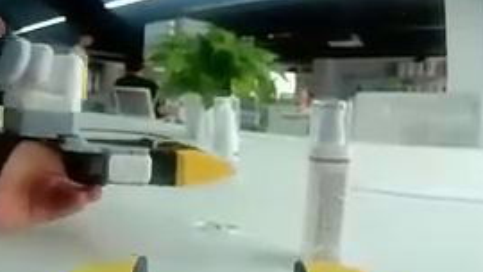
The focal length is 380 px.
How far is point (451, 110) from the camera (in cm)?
104.9
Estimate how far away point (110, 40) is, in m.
5.50
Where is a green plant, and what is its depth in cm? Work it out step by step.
Location: (213, 61)
Opposite edges: (162, 71), (275, 61)
Size in the image = √((275 - 162)² + (71 - 61)²) = 113 px
Physical size ≈ 29.8 cm
Depth = focal length × physical size / size in the image = 380 × 29.8 / 113 = 100.2 cm
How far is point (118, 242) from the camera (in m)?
0.28
